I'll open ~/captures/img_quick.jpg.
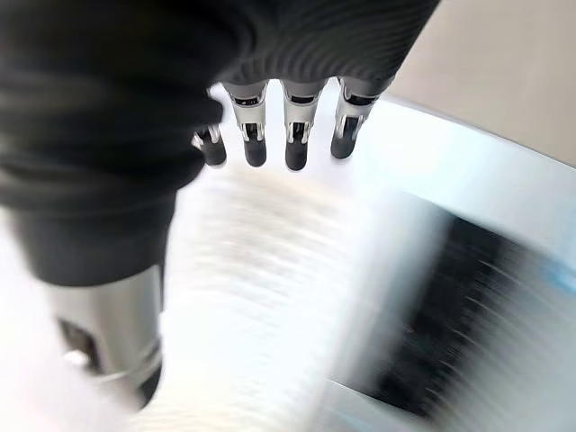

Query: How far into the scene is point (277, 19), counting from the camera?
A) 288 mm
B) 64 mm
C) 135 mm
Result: B
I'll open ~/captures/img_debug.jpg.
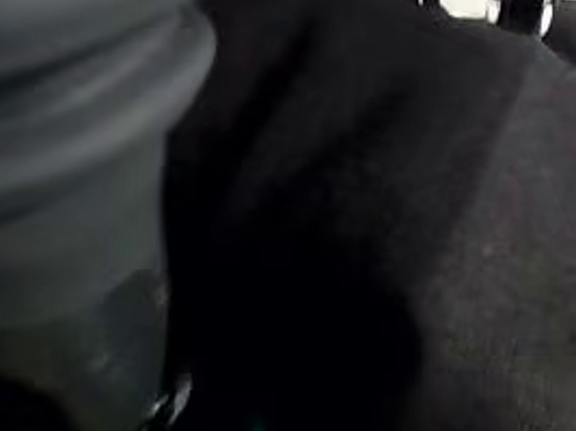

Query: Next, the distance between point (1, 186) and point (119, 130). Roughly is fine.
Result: 11 mm
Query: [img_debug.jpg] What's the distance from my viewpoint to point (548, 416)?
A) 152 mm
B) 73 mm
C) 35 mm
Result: B
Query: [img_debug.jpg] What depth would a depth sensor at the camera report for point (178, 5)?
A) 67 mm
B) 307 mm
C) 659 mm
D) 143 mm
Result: A
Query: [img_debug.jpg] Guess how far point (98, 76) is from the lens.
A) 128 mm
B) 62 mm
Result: B
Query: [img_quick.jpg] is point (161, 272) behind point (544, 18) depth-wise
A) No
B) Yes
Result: A
